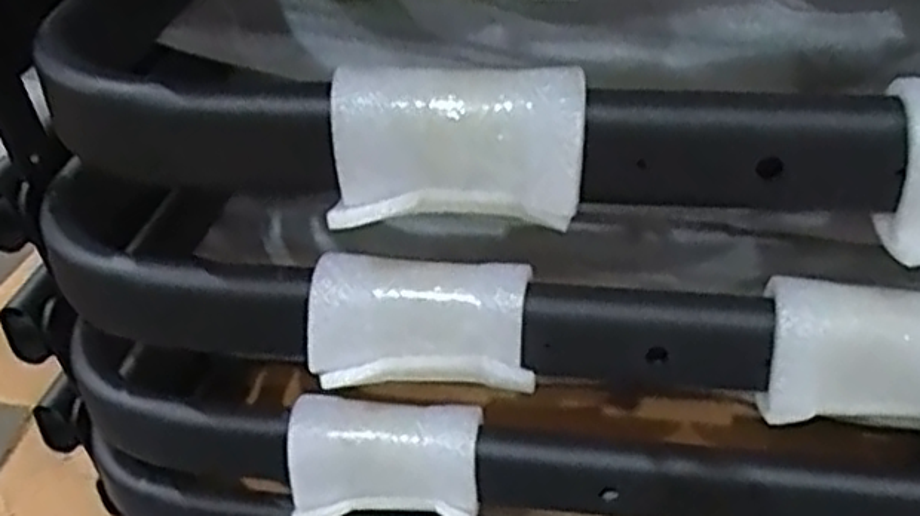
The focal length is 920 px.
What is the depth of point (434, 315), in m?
0.328
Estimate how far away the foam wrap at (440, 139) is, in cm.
29.0
